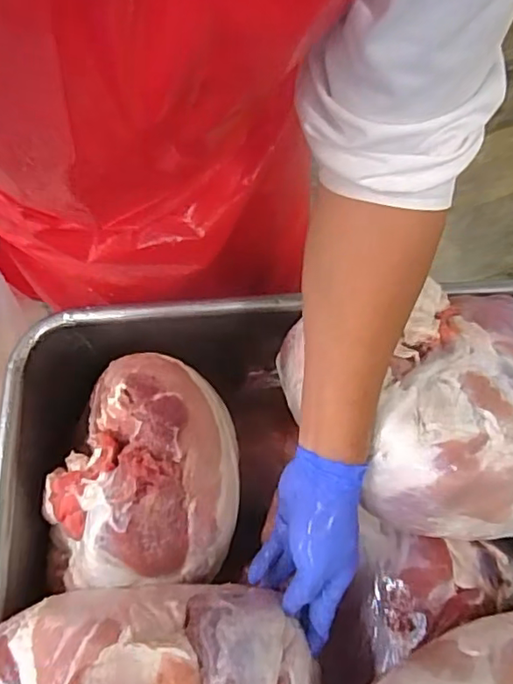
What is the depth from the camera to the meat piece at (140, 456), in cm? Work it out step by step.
Opposite edges: (140, 353), (140, 584)
Physical size across the line of sight ≈ 25.8 cm
Size in pixels = 584 - 353 = 231 px
Focal length ≈ 570 px
Depth = focal length * physical size / size in pixels = 570 * 25.8 / 231 = 63.7 cm
